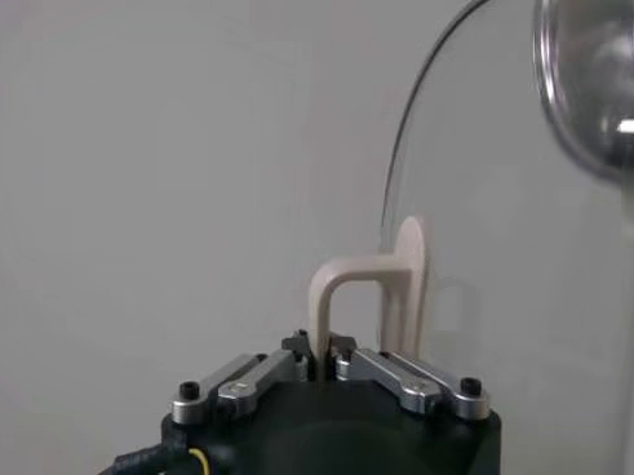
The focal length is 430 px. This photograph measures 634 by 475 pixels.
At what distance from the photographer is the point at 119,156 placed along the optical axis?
553 mm

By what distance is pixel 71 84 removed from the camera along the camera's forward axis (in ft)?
1.765

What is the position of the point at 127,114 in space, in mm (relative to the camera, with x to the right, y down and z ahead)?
(-248, -161, 540)

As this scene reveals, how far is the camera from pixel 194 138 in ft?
1.779

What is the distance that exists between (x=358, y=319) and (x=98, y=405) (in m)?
0.414

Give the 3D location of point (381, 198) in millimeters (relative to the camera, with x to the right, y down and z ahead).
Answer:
(81, -50, 546)

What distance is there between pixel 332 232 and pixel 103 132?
33.1cm

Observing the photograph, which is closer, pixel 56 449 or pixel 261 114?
pixel 261 114

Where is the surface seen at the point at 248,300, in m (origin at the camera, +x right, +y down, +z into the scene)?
(-0.095, 0.086, 0.582)

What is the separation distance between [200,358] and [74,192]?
0.956 ft

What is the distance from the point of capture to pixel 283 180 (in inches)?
21.52

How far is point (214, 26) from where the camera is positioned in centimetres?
51.3

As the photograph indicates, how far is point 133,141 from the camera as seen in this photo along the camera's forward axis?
1.796 feet

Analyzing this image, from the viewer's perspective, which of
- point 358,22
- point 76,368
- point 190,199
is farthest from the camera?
point 76,368

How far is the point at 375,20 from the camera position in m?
0.504

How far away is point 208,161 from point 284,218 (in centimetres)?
12.4

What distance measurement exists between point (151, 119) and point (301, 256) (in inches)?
10.42

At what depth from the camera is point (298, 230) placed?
56.0 centimetres

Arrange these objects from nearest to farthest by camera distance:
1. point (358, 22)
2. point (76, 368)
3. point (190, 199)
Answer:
point (358, 22), point (190, 199), point (76, 368)

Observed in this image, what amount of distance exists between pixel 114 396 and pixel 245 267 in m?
0.292

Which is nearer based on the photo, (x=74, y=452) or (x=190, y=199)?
(x=190, y=199)

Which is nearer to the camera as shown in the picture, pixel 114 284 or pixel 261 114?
pixel 261 114

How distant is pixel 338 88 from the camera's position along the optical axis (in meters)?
0.521
